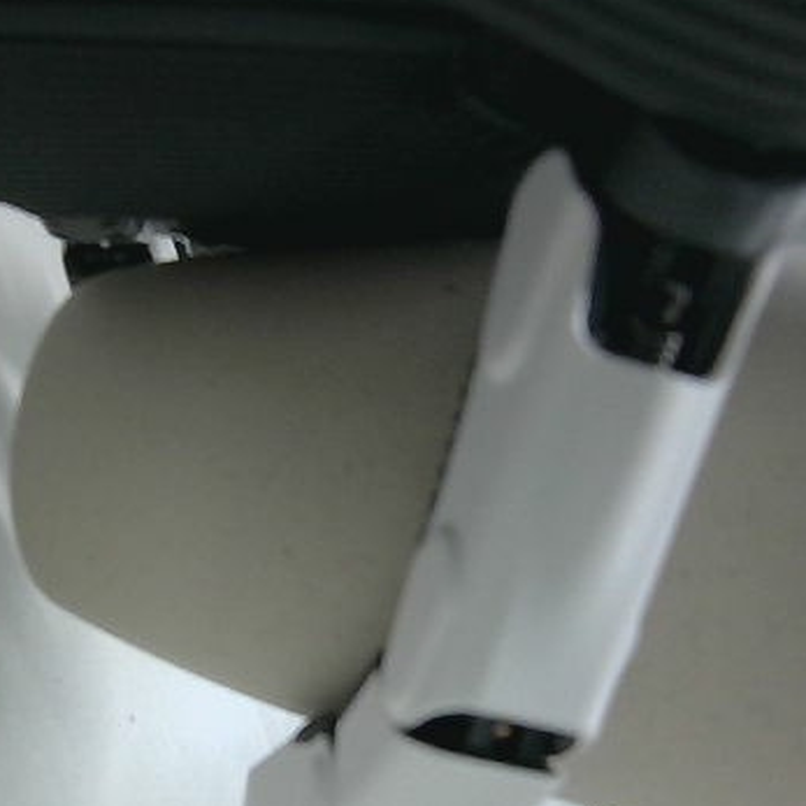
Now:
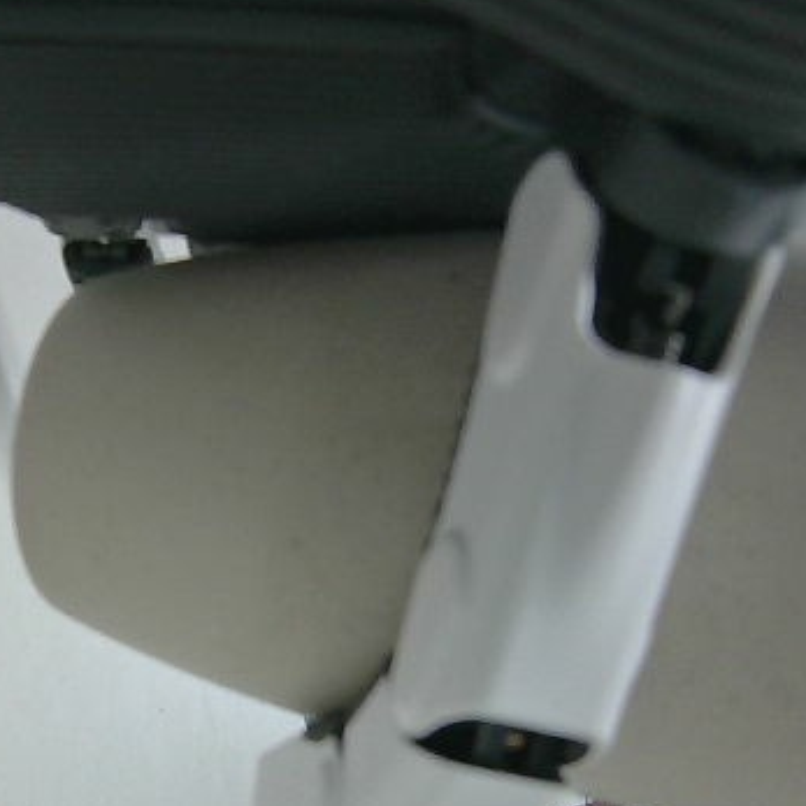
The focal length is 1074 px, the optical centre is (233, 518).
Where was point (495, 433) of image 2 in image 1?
moved
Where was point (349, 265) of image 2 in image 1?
moved
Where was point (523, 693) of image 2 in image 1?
moved
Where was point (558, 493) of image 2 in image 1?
moved
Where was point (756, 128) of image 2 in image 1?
on the gripper
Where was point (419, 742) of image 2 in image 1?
on the gripper
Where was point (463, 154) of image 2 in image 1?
on the gripper
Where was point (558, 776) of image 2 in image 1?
on the gripper
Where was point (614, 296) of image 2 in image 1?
on the gripper
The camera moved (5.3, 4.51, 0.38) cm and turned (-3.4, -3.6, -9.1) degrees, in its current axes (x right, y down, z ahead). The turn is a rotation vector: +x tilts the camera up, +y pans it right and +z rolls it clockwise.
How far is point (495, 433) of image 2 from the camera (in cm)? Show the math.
Match in image 1: it moved, so can't triangulate
Estimated depth ≈ 8.1 cm
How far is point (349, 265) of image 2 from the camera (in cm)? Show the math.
Match in image 1: it moved, so can't triangulate
Estimated depth ≈ 11.1 cm
